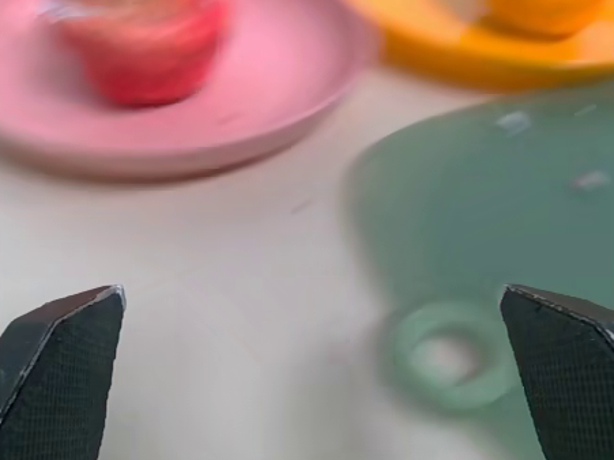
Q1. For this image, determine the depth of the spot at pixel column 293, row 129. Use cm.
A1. Estimated at 22.6 centimetres.

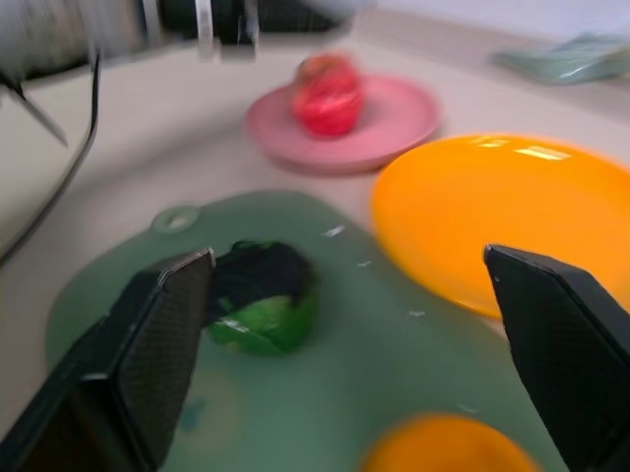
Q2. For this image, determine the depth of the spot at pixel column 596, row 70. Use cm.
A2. Estimated at 44.8 centimetres.

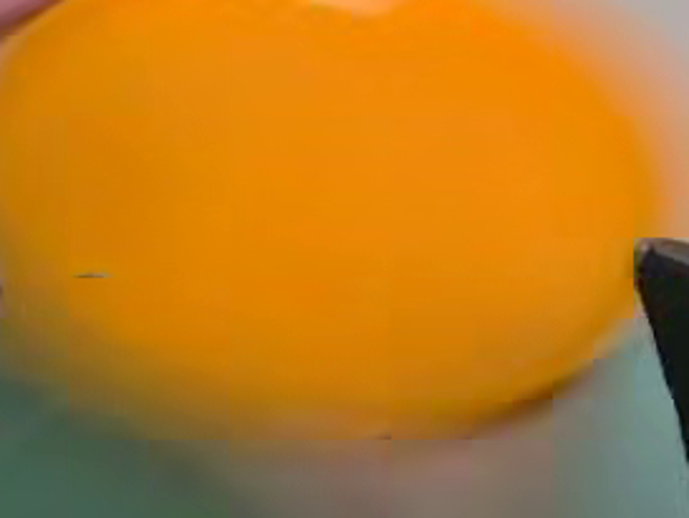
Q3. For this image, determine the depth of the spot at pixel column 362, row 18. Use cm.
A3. Estimated at 32.6 centimetres.

